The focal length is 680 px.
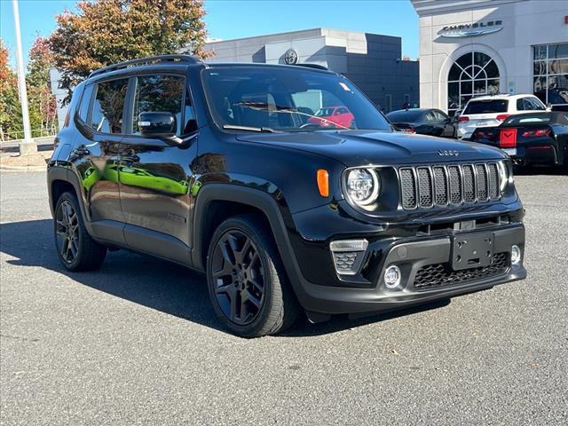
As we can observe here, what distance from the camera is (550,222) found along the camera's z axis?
8820 mm

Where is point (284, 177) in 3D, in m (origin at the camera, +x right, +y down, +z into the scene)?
(0.00, -0.22, 4.22)

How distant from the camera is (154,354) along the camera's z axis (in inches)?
177

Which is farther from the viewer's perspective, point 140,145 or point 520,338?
point 140,145

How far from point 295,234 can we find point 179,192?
130cm

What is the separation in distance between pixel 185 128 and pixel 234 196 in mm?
932

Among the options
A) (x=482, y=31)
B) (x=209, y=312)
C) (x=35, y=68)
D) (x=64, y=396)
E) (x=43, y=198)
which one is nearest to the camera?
(x=64, y=396)

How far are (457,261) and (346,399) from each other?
1.17 metres

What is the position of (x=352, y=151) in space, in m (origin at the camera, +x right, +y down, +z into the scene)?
(0.43, -0.38, 4.25)

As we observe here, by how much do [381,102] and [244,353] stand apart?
41.9m

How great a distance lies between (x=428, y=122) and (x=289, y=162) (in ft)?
58.3

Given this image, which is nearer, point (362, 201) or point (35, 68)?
point (362, 201)

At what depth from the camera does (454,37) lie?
3155cm

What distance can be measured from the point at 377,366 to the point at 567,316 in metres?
1.68

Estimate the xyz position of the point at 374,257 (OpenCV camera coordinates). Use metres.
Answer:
(0.53, 0.26, 4.01)

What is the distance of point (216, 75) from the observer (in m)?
5.30

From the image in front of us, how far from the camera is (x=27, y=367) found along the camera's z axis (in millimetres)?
4395

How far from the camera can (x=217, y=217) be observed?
16.2 feet

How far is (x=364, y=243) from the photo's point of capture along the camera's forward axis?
158 inches

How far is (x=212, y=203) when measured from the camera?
4.84 metres

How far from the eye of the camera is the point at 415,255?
406 cm

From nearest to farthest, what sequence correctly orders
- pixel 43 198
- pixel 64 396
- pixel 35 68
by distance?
1. pixel 64 396
2. pixel 43 198
3. pixel 35 68

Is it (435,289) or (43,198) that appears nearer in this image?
(435,289)
